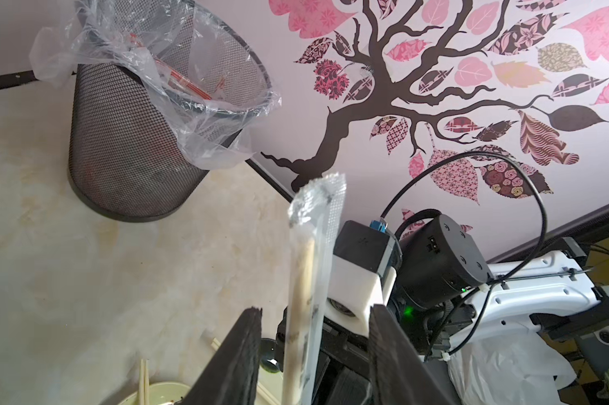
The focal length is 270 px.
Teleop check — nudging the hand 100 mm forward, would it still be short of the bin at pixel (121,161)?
yes

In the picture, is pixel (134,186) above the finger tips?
yes

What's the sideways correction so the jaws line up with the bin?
left 251 mm

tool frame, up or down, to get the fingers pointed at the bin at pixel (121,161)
down

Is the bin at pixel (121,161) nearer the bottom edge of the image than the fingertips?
no

